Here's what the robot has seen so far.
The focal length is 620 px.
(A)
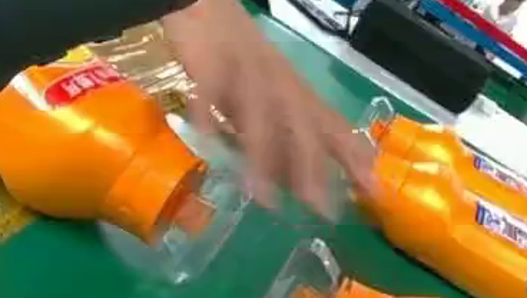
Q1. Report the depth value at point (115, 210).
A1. 32 centimetres

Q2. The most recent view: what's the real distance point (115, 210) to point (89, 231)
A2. 4 centimetres

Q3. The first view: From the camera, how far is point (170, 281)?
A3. 35 centimetres

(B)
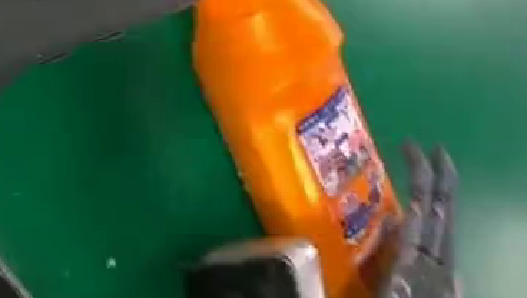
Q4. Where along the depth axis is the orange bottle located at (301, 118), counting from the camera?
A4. 34 centimetres

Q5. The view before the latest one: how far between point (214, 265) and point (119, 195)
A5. 9 centimetres

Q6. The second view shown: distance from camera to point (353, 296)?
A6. 36 centimetres

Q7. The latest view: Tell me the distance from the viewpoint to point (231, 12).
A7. 32 centimetres

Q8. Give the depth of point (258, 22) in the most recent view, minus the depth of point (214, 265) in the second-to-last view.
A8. -5 centimetres

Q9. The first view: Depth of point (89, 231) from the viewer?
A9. 35 centimetres

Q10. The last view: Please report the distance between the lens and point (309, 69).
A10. 34 centimetres

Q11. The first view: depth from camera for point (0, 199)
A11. 34 centimetres

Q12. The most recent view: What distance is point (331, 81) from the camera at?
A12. 35 centimetres

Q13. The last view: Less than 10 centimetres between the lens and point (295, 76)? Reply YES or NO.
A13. NO

